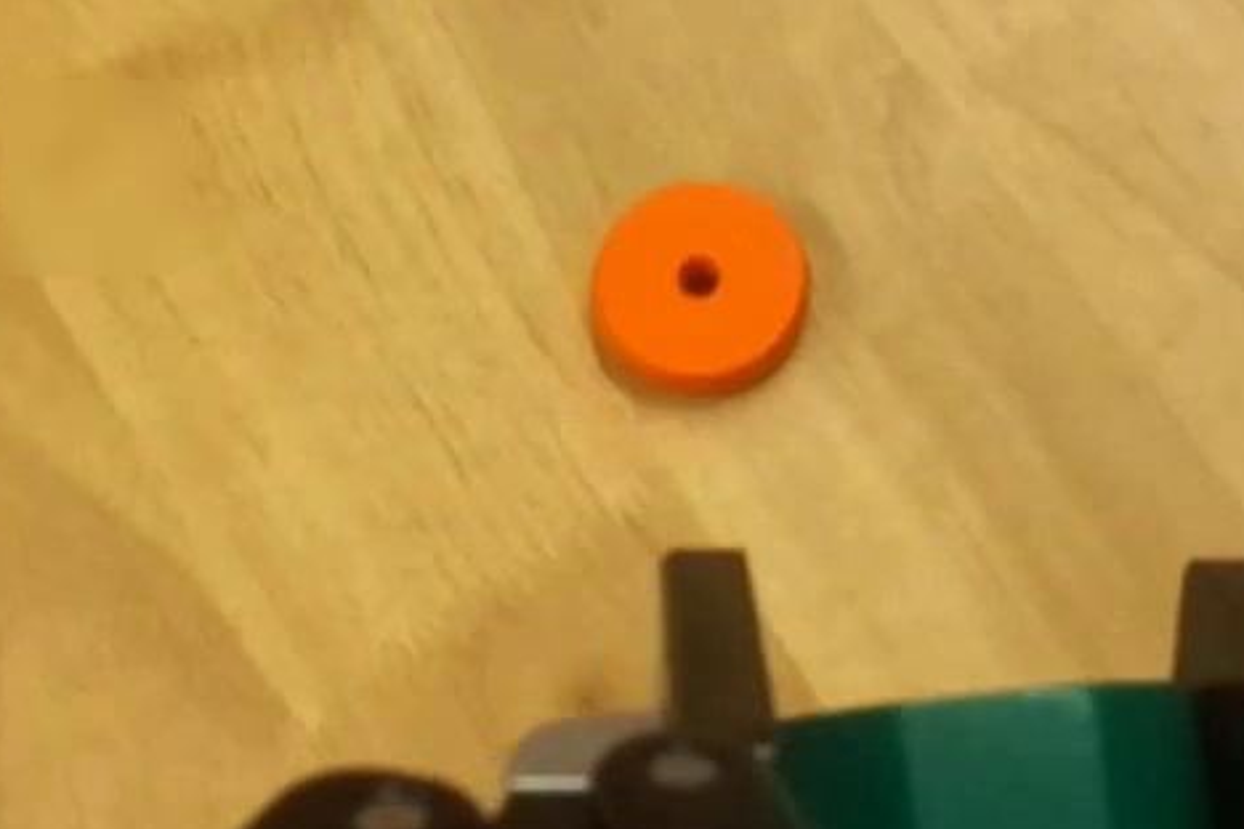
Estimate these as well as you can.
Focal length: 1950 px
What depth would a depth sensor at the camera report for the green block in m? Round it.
The scene depth at the green block is 0.15 meters.

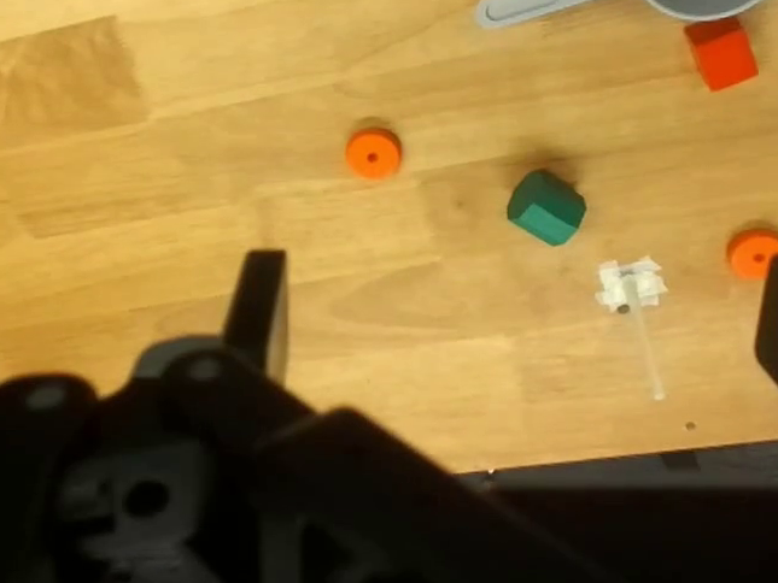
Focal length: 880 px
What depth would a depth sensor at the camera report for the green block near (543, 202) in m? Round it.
The scene depth at the green block near (543, 202) is 0.57 meters.

